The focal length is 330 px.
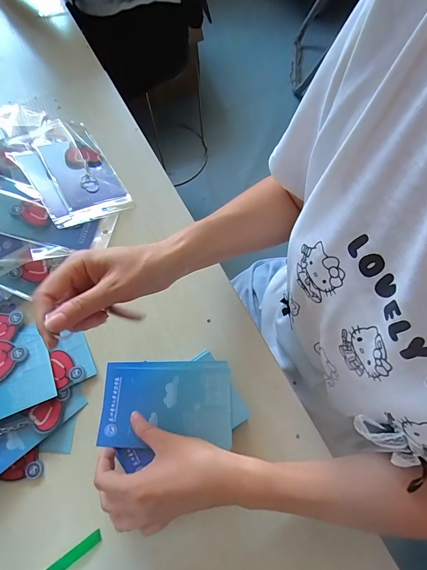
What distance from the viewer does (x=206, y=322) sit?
0.405 meters

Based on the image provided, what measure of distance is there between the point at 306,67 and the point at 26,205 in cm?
179.9

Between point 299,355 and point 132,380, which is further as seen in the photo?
point 299,355

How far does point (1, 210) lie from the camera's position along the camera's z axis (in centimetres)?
43.1

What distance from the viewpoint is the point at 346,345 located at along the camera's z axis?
0.956 ft

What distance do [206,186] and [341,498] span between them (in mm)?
1414

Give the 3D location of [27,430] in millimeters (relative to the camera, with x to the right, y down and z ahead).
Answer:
(-206, 161, 350)

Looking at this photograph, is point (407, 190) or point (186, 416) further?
point (186, 416)

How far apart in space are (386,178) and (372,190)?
1.2cm

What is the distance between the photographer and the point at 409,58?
7.69 inches

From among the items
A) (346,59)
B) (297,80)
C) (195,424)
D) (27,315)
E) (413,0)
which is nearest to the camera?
(413,0)

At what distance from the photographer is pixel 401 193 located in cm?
21.3

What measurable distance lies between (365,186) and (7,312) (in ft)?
1.384

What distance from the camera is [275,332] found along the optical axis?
498 mm

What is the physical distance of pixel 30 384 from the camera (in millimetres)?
363

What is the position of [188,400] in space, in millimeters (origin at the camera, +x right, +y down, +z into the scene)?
(-27, 123, 344)

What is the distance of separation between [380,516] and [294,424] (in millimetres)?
106

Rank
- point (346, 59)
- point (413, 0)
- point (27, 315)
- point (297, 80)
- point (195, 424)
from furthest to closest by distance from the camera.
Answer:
point (297, 80) > point (27, 315) > point (195, 424) > point (346, 59) > point (413, 0)

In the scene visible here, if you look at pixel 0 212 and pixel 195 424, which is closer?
pixel 195 424

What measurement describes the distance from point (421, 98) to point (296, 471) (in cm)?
28.4

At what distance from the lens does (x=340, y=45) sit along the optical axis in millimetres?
249

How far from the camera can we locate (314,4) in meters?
1.720

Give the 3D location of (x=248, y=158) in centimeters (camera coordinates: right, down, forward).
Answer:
(16.9, -62.0, 163.0)
